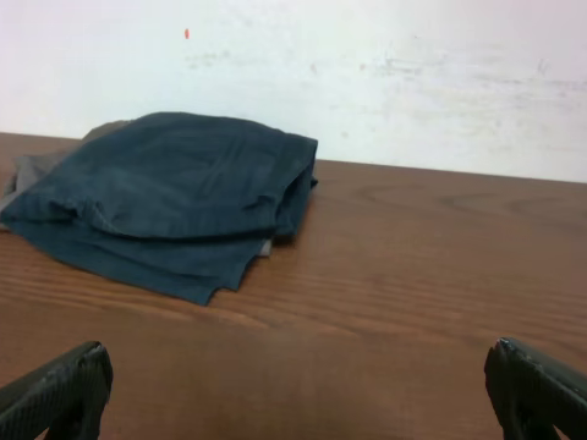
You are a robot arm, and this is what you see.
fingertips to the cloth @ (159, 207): 0.30 m.
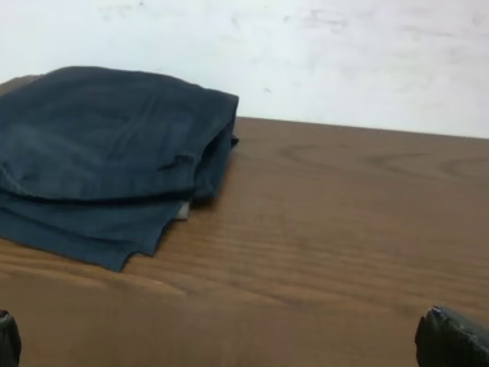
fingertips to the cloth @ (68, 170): 0.30 m.
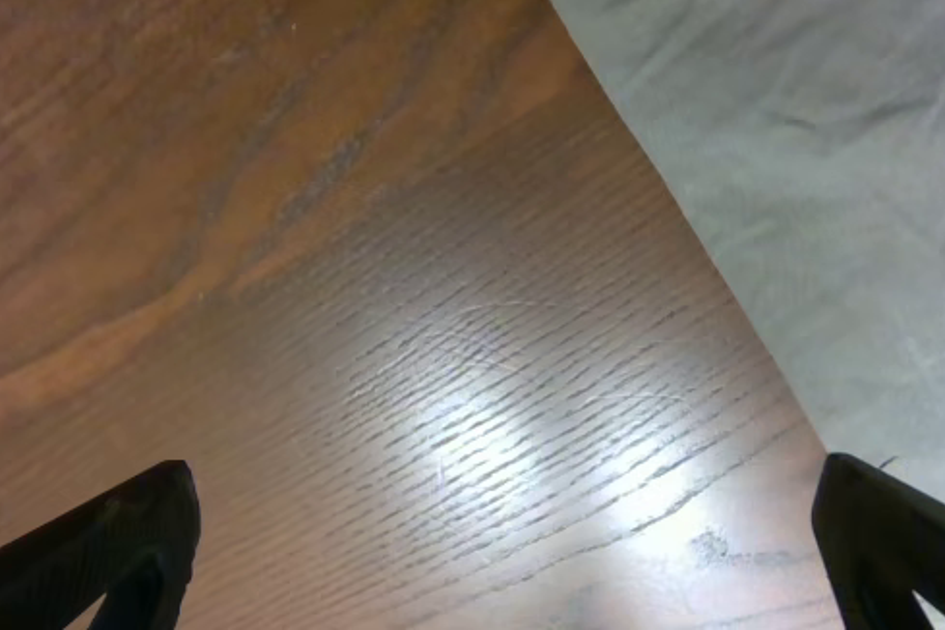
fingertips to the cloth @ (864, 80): 0.18 m.
